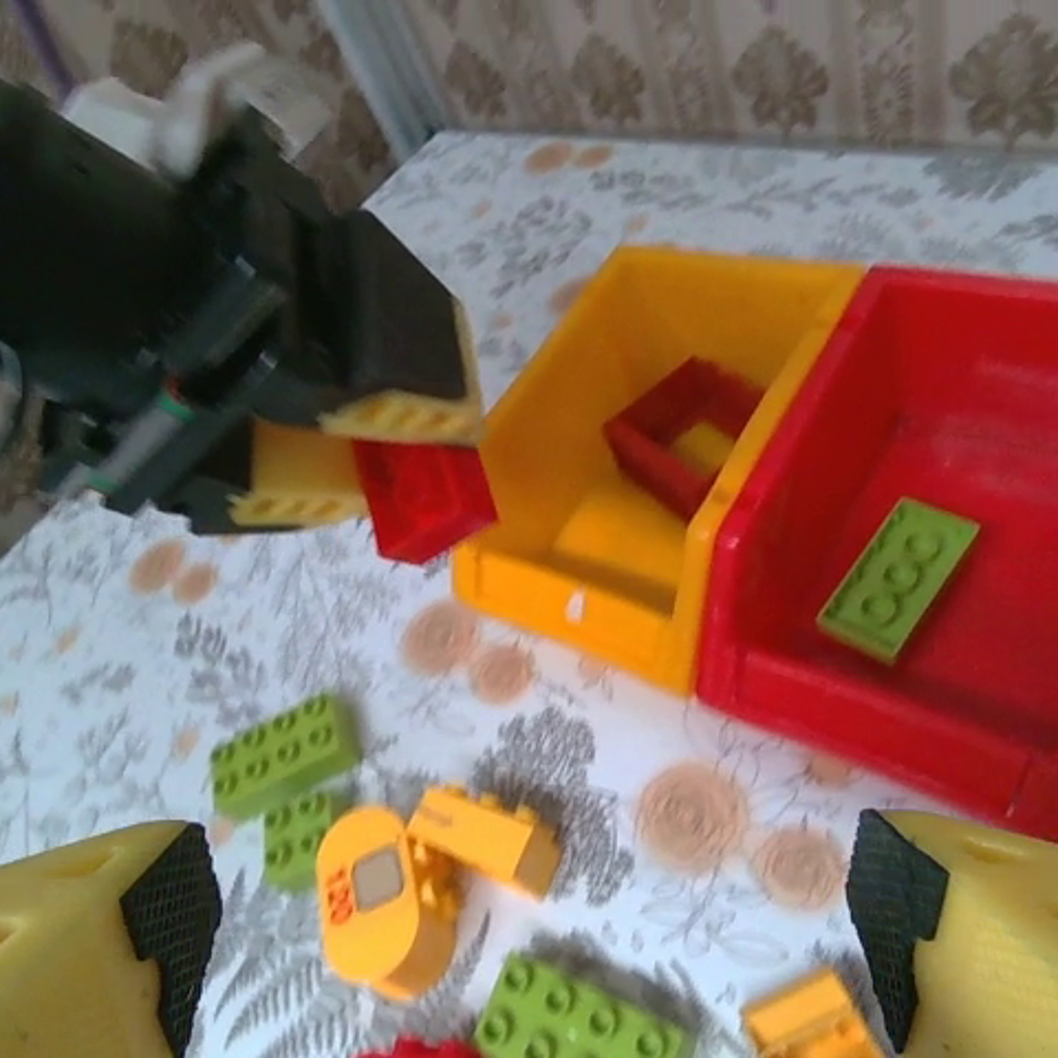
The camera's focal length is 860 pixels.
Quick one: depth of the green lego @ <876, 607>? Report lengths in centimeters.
32.2 cm
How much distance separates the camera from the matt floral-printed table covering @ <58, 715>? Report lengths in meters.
0.472 m
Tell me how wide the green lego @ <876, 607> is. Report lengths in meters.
0.032 m
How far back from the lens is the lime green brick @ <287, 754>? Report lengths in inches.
14.7 in
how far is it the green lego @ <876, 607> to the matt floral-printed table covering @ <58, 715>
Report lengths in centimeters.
42.4 cm
